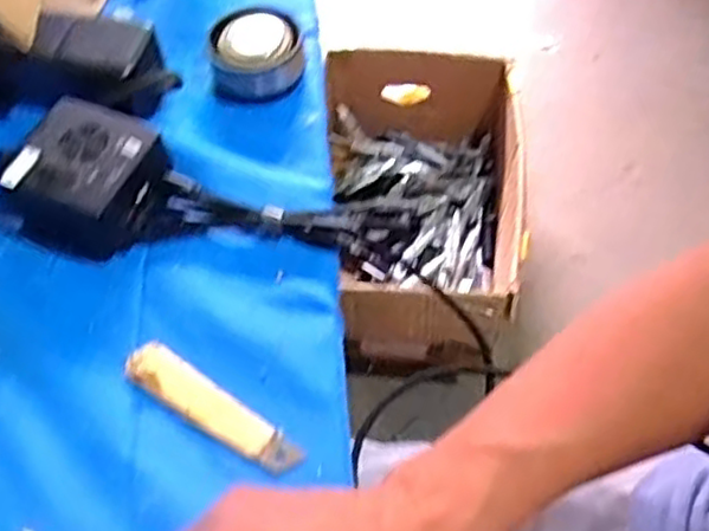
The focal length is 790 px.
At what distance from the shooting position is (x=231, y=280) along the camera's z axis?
0.477 meters

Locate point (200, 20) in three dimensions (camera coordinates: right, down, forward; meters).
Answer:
(-0.117, -0.186, 0.593)

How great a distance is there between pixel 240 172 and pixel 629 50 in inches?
42.69

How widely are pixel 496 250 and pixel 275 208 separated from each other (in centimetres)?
75.4

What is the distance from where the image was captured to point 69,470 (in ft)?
1.362

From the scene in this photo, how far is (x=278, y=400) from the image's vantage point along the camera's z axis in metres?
0.432

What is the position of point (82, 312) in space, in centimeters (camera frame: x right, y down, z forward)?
(-15.8, 2.7, 46.5)

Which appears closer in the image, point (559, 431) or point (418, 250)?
point (559, 431)

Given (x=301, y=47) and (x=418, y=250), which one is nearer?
(x=301, y=47)

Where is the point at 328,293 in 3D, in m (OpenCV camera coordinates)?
(-0.015, 0.016, 0.468)

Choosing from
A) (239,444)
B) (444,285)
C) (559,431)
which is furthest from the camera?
(444,285)

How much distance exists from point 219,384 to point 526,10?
1280 millimetres

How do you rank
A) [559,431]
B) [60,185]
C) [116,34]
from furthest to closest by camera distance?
[116,34]
[60,185]
[559,431]

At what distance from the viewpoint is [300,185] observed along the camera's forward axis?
0.508 m

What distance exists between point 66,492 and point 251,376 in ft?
0.354

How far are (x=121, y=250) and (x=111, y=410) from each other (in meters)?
0.105

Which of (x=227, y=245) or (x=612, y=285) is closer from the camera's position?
(x=227, y=245)

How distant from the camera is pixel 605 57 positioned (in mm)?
1394

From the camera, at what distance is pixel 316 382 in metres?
0.441

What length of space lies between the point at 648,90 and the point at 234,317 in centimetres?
110.9

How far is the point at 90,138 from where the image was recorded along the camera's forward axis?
0.478 metres

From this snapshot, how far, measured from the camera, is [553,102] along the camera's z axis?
1354 mm

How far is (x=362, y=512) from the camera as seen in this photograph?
33.9 cm
